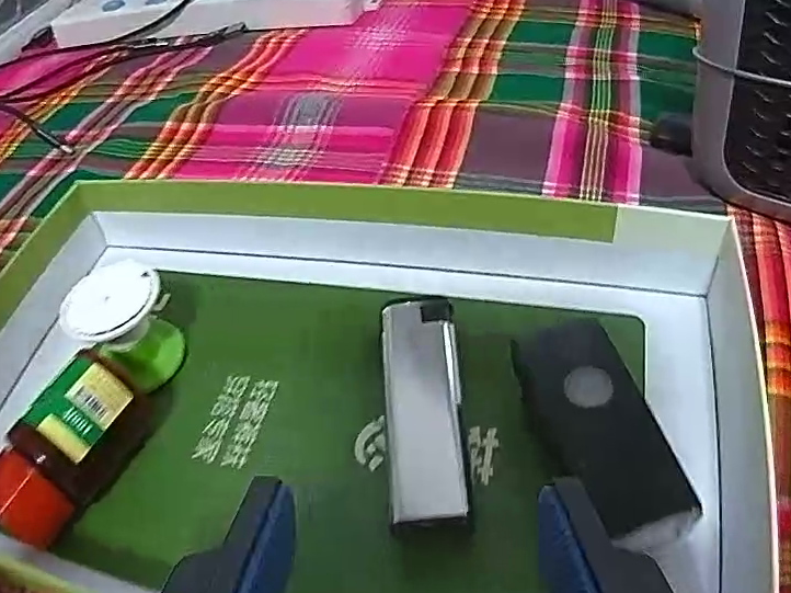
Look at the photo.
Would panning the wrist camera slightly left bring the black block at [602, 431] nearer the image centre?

No

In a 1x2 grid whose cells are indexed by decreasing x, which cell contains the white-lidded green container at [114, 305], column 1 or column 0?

Column 1

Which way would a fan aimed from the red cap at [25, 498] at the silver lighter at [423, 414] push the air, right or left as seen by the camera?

Right

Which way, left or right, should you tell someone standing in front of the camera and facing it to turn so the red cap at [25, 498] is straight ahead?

Right

